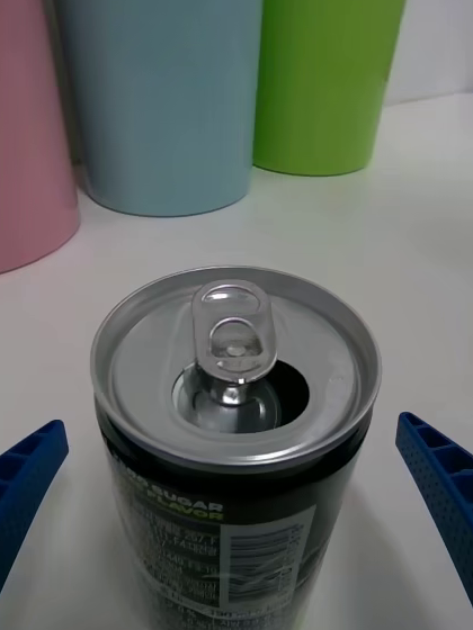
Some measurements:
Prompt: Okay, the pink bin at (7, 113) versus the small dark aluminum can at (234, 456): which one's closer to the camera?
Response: small dark aluminum can

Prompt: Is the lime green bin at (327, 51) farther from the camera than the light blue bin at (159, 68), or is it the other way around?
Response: lime green bin

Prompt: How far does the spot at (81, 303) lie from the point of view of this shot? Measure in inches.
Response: 10.3

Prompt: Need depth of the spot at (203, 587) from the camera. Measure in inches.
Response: 3.5

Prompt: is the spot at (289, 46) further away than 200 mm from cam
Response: yes

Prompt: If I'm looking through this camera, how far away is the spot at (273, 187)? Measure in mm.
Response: 411

